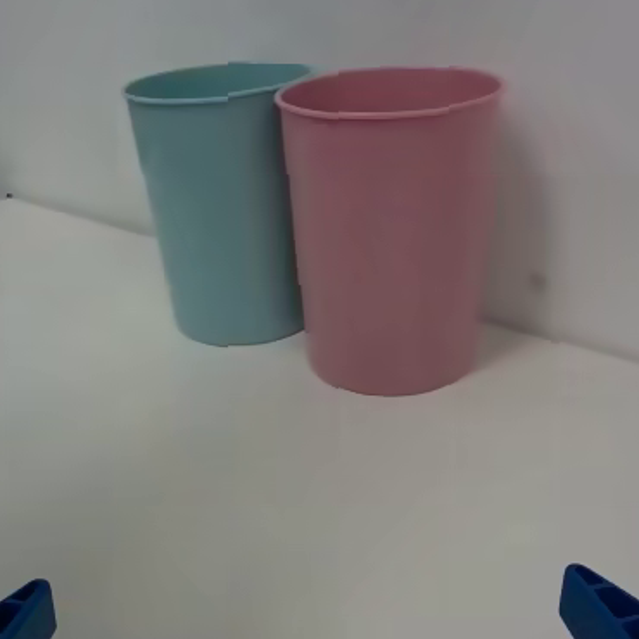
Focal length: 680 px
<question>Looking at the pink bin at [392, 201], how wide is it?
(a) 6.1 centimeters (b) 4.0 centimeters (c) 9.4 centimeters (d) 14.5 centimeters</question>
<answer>(d) 14.5 centimeters</answer>
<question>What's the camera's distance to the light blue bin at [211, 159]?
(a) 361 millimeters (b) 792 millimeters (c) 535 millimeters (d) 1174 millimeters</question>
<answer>(c) 535 millimeters</answer>
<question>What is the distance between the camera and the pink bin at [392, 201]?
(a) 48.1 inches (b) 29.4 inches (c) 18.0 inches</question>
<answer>(c) 18.0 inches</answer>
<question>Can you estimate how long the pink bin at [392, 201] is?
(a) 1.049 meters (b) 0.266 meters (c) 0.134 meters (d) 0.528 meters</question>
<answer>(b) 0.266 meters</answer>
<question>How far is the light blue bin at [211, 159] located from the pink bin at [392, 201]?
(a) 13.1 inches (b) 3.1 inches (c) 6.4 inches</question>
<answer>(c) 6.4 inches</answer>
